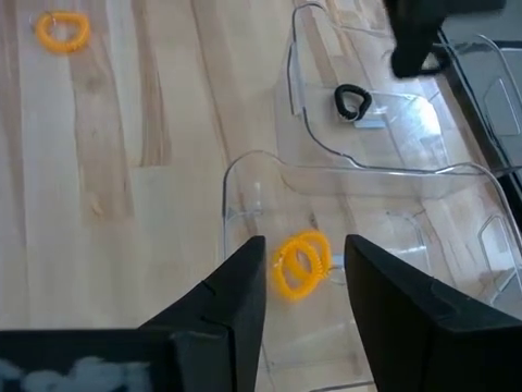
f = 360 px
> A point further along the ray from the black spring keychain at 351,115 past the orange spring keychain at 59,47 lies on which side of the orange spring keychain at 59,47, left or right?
left
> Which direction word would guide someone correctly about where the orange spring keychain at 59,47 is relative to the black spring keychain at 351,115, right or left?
left
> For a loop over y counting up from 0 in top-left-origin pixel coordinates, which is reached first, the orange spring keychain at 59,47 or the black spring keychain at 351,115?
the orange spring keychain
